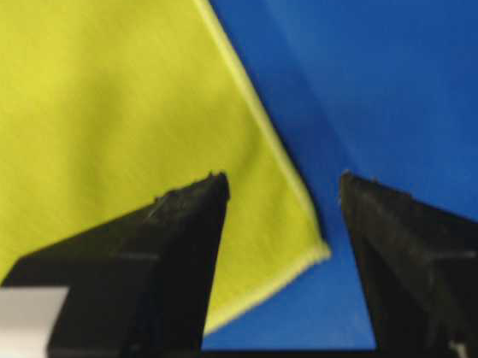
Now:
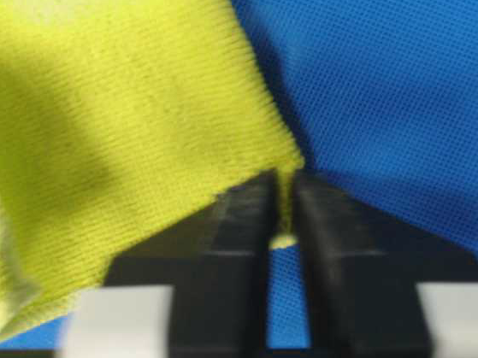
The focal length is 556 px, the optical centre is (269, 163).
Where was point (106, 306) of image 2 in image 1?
moved
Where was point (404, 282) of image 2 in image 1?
on the gripper
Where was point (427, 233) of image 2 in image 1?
on the gripper
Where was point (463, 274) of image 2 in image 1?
on the gripper
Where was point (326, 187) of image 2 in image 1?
on the gripper
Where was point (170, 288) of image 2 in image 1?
on the gripper
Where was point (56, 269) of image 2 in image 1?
out of view
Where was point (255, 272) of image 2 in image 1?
on the gripper
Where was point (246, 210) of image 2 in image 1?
on the gripper
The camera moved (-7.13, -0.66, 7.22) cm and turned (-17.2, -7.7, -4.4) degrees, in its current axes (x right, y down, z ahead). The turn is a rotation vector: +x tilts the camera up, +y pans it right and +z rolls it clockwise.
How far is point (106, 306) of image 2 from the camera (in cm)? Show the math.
Match in image 1: it moved, so can't triangulate
Depth ≈ 7.7 cm
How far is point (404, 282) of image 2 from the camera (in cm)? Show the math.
Match in image 1: it moves with the camera, so can't triangulate
Depth ≈ 7.9 cm
